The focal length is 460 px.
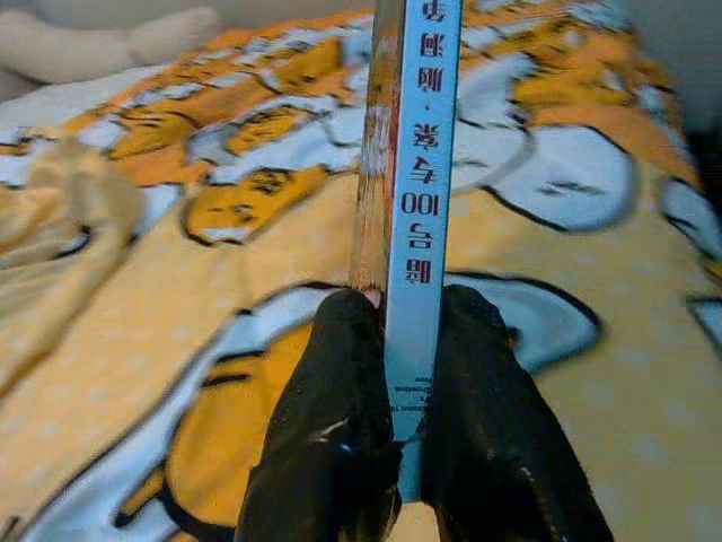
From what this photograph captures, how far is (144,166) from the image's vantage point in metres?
0.53

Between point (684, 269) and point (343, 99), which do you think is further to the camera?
point (343, 99)

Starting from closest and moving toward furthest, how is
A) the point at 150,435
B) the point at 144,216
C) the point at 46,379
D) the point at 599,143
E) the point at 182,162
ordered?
1. the point at 150,435
2. the point at 46,379
3. the point at 599,143
4. the point at 144,216
5. the point at 182,162

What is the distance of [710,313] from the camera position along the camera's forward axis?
218mm

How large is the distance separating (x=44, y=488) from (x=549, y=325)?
9.47 inches

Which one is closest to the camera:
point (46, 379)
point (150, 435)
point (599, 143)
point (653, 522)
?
point (653, 522)

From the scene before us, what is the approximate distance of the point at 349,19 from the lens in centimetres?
103.0

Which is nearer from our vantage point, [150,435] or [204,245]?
[150,435]

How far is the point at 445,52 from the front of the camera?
0.08 m

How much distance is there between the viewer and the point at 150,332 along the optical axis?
0.889ft

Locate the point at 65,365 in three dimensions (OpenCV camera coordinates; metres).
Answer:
(-0.172, 0.056, 0.269)

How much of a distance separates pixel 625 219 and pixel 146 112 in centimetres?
72.5

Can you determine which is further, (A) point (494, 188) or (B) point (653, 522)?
(A) point (494, 188)

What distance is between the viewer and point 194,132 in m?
0.59

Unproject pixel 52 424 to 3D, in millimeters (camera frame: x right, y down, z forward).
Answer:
(-158, 79, 236)

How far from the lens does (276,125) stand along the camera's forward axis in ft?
1.79

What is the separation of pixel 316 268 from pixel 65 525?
166 millimetres

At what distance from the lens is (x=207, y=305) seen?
275 millimetres

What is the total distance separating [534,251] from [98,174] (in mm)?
352

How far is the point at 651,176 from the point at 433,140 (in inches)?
11.89

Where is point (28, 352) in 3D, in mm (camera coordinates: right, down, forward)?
(-208, 53, 289)

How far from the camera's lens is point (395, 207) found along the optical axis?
0.240 ft

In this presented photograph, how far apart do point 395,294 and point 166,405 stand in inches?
7.48
